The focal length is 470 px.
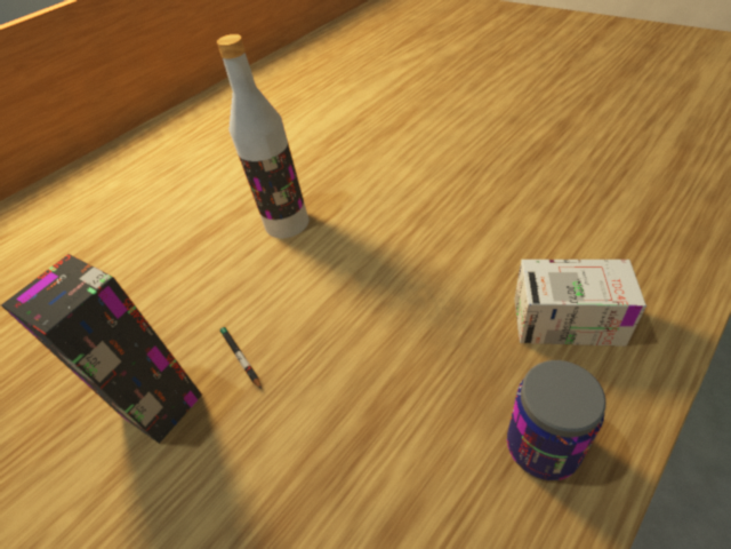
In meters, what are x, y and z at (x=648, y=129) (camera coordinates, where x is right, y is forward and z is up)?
(0.516, 0.864, 0.264)

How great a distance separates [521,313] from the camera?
58.2 centimetres

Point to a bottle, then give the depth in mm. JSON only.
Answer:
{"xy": [263, 148], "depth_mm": 657}

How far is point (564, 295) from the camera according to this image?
0.538 metres

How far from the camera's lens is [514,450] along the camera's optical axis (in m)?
0.481

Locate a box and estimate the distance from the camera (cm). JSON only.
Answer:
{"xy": [105, 343], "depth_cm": 45.0}

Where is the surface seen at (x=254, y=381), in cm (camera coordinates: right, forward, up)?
(-13.9, 59.2, -13.4)

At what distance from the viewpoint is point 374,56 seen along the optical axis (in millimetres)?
1214

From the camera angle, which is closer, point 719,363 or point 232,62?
point 232,62

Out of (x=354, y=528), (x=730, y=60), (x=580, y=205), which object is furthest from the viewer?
(x=730, y=60)

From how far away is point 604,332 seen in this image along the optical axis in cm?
55.8

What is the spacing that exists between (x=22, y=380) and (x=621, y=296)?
77.2cm

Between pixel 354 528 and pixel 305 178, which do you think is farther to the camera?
pixel 305 178

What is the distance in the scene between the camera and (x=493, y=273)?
2.215ft

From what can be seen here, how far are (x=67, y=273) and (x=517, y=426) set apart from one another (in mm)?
448

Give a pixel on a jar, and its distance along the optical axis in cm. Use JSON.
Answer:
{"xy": [555, 419], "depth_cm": 40.7}

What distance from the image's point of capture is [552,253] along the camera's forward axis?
2.259 ft

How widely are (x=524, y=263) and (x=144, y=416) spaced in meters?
0.474

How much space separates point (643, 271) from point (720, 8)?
84.0 centimetres

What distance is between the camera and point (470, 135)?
919 mm

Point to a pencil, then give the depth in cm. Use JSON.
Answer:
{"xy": [240, 357], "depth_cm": 61.8}
